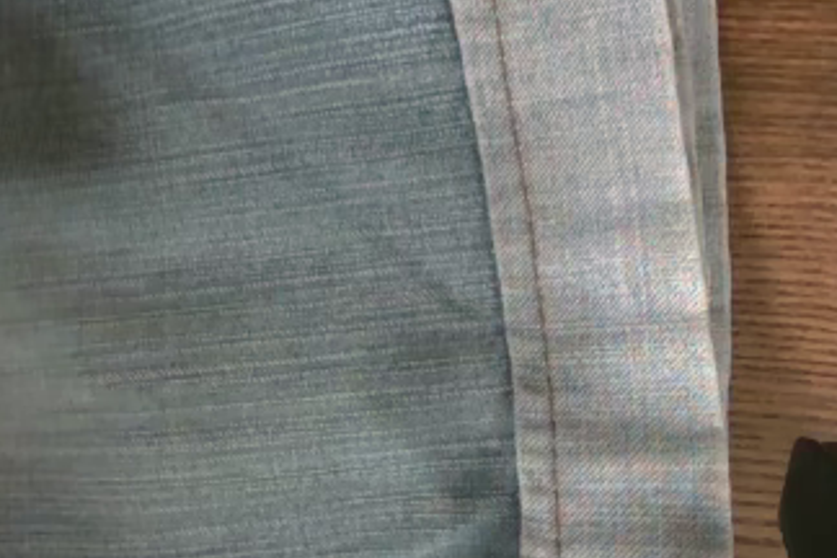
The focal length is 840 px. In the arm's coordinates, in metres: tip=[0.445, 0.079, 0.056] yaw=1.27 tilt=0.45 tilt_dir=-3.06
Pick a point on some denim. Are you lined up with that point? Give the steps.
Denim: at (83, 171)
Going straight down, the gripper lands at: (461, 353)
Error right in the picture ≈ -0.078 m
Error up in the picture ≈ 0.033 m
Picture right, in the arm's axes = (cos(yaw), sin(yaw)) = (cos(1.27), sin(1.27)) = (0.296, 0.955)
Picture up, in the arm's axes = (-sin(yaw), cos(yaw)) = (-0.955, 0.296)
Move = error right * picture right + error up * picture up = -0.078 * (0.296, 0.955) + 0.033 * (-0.955, 0.296) = (-0.055, -0.065) m
New position = tip + move = (0.445, 0.079) + (-0.055, -0.065) = (0.390, 0.014) m
Distance to move = sqrt((-0.055)^2 + (-0.065)^2) = 0.085 m
Lined up (within 0.02 m)? 0.085 >= 0.02, so no
